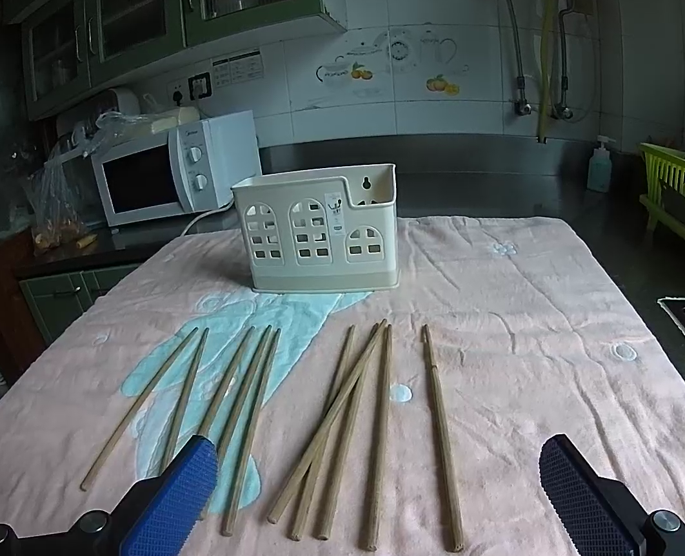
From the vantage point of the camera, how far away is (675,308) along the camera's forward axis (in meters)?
0.40

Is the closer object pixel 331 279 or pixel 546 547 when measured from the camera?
pixel 546 547

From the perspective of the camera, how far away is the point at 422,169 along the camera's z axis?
46.92 inches

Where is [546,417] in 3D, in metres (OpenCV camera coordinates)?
(0.158, 0.106, 0.266)

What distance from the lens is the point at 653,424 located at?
0.23 metres

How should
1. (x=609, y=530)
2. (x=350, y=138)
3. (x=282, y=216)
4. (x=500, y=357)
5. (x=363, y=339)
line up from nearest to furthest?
(x=609, y=530)
(x=500, y=357)
(x=363, y=339)
(x=282, y=216)
(x=350, y=138)

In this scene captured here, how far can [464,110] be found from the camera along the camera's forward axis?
3.619 ft

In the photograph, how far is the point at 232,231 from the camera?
2.574ft

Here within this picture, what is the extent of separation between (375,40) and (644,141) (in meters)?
0.85

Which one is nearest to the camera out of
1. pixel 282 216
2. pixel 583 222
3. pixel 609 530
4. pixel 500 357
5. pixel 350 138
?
pixel 609 530

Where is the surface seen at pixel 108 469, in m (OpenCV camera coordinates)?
(-0.205, 0.154, 0.267)

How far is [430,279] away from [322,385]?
21.9 centimetres

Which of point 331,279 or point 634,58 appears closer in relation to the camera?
point 331,279

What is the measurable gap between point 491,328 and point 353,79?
39.79 inches

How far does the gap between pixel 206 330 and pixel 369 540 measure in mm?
318

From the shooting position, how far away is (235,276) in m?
0.58

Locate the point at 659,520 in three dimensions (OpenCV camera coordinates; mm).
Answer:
(65, 48, 50)

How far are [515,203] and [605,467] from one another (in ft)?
2.34

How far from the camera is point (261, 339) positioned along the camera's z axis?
0.41 meters

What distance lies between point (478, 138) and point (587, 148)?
36.0 cm

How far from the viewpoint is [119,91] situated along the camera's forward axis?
1086 mm

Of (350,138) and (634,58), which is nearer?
(634,58)

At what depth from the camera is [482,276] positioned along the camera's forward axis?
0.49 metres
